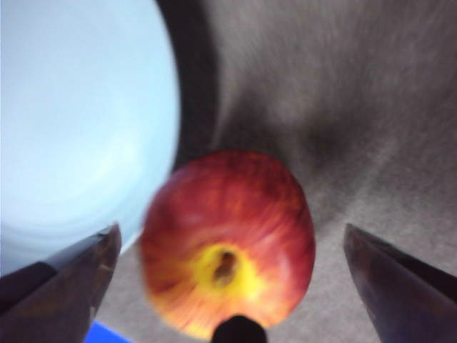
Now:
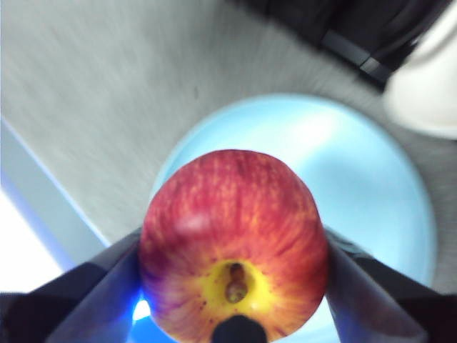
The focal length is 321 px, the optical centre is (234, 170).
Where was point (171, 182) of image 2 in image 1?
moved
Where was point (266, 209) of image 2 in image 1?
moved
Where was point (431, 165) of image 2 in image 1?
out of view
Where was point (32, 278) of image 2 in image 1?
out of view
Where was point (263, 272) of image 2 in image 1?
moved
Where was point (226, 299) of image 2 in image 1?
moved
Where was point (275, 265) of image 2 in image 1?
moved
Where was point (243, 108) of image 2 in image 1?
out of view
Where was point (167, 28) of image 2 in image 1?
out of view
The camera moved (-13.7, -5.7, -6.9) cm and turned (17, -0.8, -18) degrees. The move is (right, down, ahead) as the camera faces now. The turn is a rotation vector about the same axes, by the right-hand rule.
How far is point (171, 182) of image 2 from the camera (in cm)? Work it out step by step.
In image 1: it moved, so can't triangulate
Depth ≈ 10.4 cm
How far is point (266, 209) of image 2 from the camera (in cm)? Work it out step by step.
In image 1: it moved, so can't triangulate
Depth ≈ 9.3 cm
